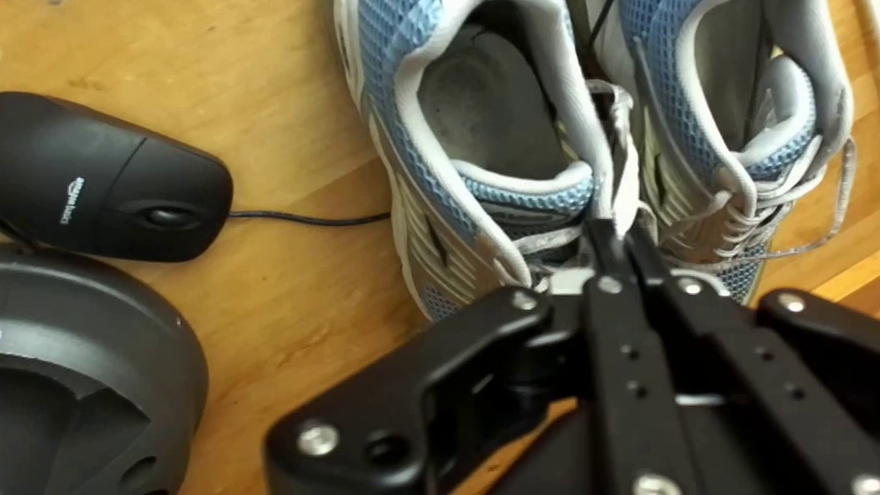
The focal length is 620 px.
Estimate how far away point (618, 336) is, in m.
0.102
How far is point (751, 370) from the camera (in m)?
0.093
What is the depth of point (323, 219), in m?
0.315
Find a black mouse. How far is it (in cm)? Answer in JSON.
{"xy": [82, 175], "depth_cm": 24.3}
